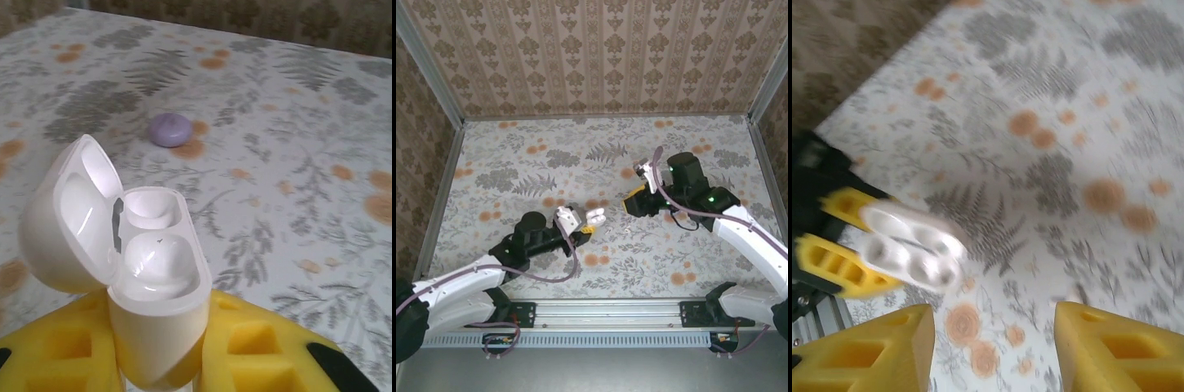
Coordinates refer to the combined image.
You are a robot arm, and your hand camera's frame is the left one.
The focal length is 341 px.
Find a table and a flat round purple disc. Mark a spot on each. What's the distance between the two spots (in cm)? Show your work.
Table: pixel (323, 122), depth ≈ 41.0 cm
Flat round purple disc: pixel (171, 131), depth ≈ 37.3 cm
Difference in the image plane ≈ 18.8 cm
Depth difference = 41.0 − 37.3 = 3.7 cm
Straight-line distance = √(difference in the image plane² + depth difference²) = √(18.8² + 3.7²) = 19.2 cm
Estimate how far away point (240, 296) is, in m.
0.253
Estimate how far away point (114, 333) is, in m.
0.067
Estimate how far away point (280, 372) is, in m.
0.056
